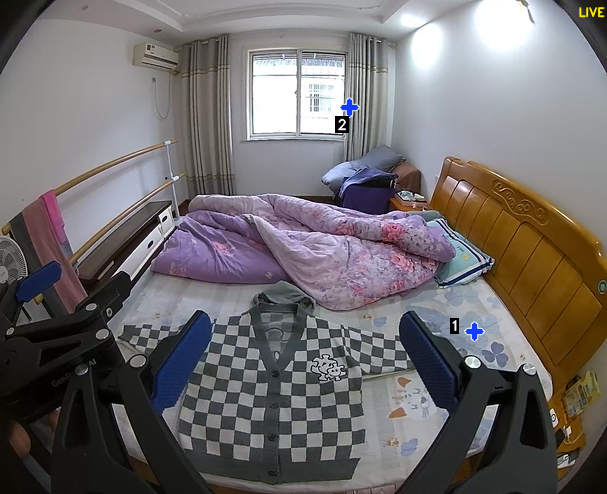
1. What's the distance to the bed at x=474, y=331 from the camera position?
around 78.5 centimeters
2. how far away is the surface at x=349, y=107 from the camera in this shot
around 264.4 centimeters
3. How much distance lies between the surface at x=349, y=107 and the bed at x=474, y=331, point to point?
around 289.6 centimeters
